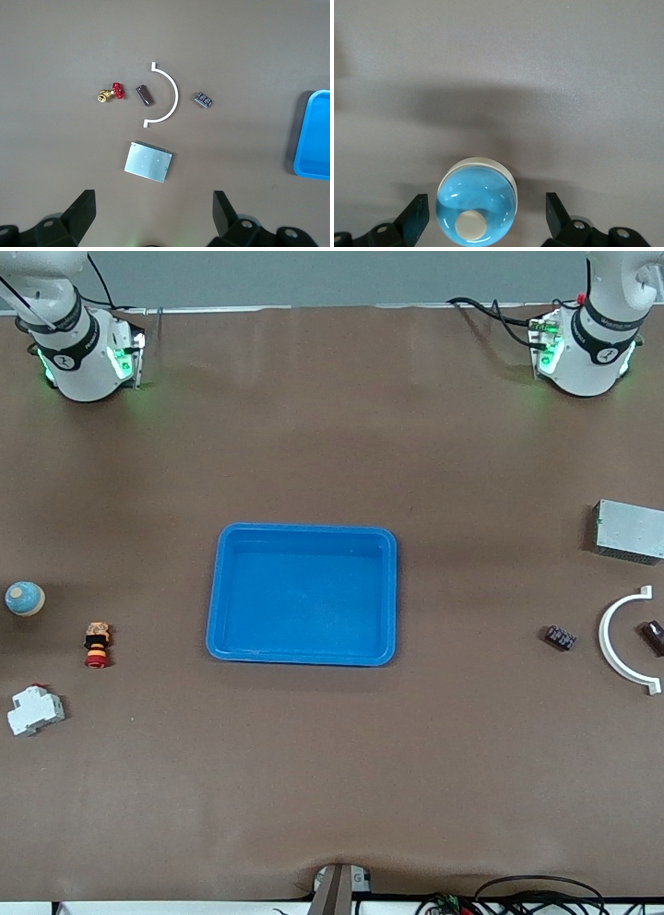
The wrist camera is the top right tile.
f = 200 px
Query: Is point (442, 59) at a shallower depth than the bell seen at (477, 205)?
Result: no
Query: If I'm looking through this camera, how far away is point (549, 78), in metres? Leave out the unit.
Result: 0.149
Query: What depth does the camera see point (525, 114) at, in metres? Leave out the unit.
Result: 0.153
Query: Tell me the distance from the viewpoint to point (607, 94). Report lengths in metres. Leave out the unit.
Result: 0.148
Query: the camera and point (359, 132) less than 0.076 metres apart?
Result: no
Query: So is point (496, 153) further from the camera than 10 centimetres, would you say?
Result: yes
